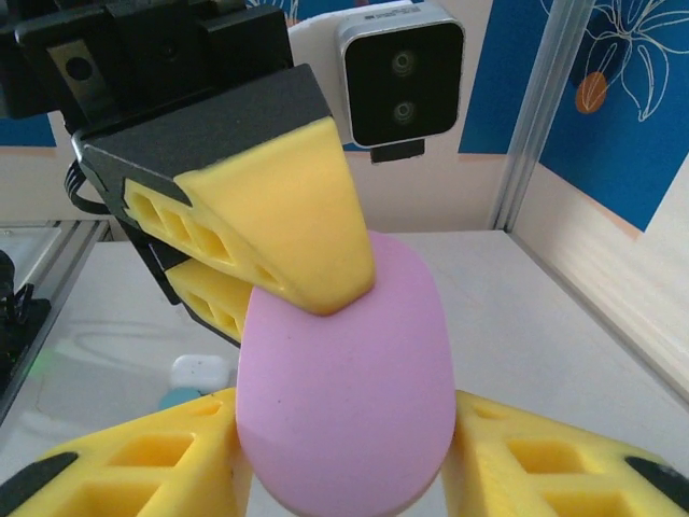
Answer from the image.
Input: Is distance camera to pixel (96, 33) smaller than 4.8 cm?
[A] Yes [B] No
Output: B
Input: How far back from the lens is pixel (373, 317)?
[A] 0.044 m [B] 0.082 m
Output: B
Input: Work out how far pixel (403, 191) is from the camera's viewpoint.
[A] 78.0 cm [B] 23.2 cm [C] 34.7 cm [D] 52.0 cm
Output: A
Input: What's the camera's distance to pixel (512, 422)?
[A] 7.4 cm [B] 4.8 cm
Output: A
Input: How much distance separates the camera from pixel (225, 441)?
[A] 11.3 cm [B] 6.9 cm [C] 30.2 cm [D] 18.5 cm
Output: B
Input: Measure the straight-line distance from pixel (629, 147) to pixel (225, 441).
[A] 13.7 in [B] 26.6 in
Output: B
